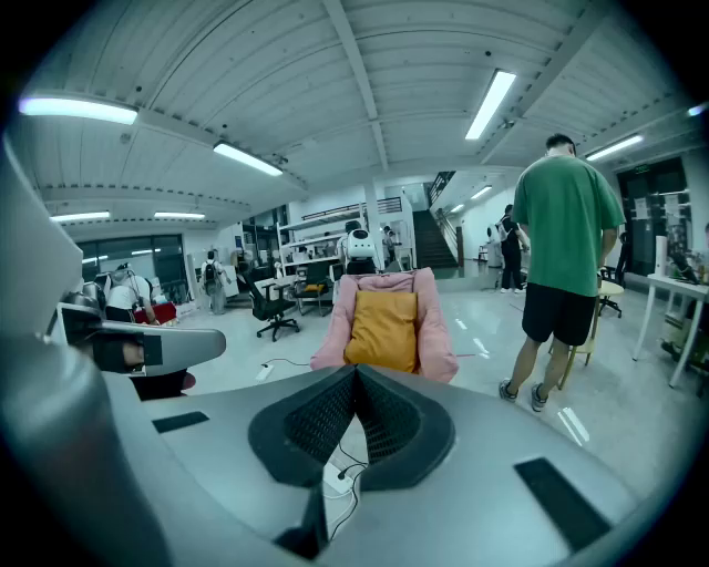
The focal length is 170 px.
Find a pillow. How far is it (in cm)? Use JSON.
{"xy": [382, 339], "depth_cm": 78.9}
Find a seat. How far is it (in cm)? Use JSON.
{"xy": [267, 310], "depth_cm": 210.2}
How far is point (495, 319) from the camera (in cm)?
185.5
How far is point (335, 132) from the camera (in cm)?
195.4
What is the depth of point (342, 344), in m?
0.83
